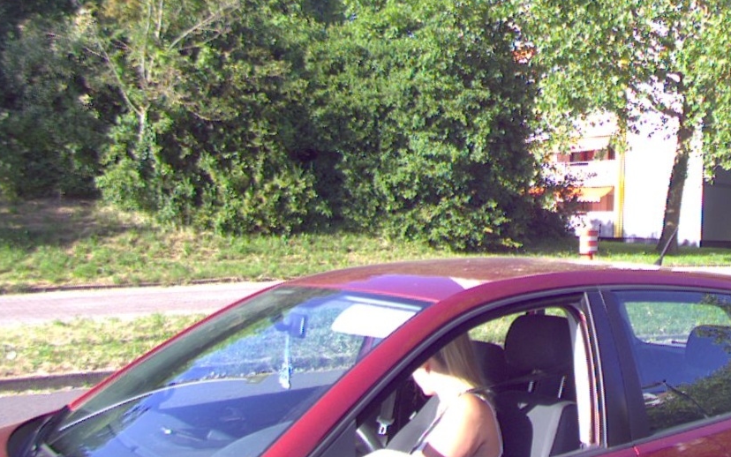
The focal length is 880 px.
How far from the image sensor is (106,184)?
20.3m

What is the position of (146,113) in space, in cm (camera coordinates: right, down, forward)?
(-472, -243, 2043)

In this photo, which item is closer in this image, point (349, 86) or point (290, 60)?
point (290, 60)

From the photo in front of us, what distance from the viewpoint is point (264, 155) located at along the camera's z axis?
21.6m

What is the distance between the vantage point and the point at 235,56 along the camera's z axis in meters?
22.6

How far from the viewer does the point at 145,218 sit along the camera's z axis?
65.2 ft

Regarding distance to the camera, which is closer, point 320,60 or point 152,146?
point 152,146

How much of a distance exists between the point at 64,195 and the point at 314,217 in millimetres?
5453

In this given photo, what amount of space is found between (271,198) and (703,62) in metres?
10.8

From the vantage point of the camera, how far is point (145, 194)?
20176mm

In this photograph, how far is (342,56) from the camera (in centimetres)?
2329

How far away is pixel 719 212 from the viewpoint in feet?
143

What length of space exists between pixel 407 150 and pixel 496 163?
2487 millimetres

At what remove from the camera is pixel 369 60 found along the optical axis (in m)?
23.5

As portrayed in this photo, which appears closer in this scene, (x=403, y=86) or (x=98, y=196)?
(x=98, y=196)

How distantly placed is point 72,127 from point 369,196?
678 cm

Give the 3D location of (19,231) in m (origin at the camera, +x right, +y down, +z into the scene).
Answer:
(-6.62, 0.06, 18.55)

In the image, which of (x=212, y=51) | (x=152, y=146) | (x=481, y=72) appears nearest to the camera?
(x=152, y=146)

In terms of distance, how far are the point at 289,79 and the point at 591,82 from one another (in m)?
7.28

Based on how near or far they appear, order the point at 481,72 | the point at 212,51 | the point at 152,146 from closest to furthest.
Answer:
the point at 152,146
the point at 212,51
the point at 481,72

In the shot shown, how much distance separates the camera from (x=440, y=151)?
21817 mm

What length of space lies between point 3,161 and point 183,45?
174 inches

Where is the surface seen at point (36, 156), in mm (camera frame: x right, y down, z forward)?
(-7094, -1509, 20855)
